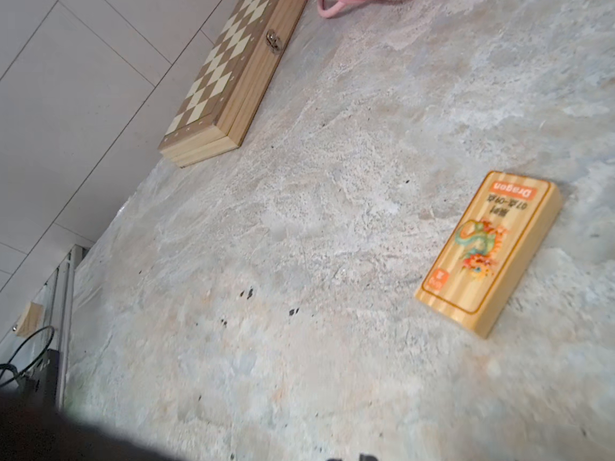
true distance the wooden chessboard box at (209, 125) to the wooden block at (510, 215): 29.7 centimetres
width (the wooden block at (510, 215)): 3.0 centimetres
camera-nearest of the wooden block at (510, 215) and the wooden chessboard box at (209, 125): the wooden block
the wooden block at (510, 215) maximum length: 5.9 centimetres
